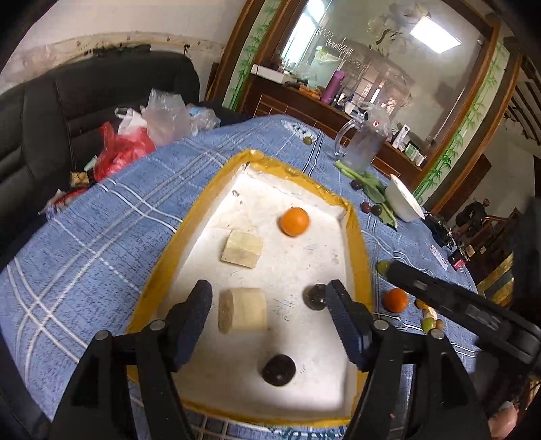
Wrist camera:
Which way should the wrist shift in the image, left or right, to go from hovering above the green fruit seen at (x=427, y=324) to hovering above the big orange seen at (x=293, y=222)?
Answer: left
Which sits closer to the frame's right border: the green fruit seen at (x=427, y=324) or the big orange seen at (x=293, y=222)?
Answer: the green fruit
